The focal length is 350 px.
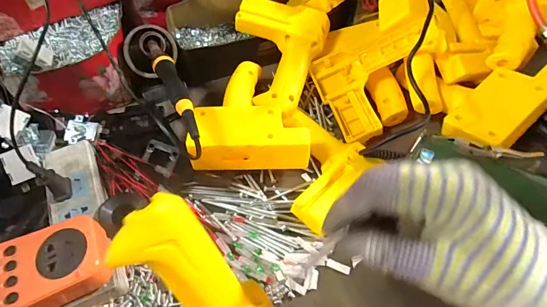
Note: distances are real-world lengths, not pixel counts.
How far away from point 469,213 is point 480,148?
0.566 feet

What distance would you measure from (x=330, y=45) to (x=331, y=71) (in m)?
0.05

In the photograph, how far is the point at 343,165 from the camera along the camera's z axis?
37.4 cm

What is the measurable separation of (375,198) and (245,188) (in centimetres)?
19.6

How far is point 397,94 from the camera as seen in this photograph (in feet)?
1.41

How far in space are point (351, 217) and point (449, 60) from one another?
283 mm

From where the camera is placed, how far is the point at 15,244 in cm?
28.1

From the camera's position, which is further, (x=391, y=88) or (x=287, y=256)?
(x=391, y=88)

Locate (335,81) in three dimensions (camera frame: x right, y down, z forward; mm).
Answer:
(77, -91, 447)

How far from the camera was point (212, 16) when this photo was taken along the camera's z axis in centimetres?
53.0

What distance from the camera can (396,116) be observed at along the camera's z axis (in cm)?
42.2

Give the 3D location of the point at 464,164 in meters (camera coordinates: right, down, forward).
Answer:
(0.111, 0.006, 0.212)

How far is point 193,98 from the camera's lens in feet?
1.56

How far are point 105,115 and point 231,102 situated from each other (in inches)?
7.13

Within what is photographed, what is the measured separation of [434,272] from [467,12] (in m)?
0.39

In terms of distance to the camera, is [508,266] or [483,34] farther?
[483,34]

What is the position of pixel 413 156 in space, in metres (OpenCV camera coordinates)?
(0.139, 0.003, 0.360)

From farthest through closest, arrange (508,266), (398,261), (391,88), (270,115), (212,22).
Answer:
(212,22) > (391,88) > (270,115) > (398,261) > (508,266)

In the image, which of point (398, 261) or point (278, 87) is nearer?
point (398, 261)

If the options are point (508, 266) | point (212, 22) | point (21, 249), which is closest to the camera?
point (508, 266)

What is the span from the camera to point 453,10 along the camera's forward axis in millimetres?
468

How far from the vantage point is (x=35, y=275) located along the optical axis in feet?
0.88

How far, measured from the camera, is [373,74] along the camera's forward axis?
45.3 cm
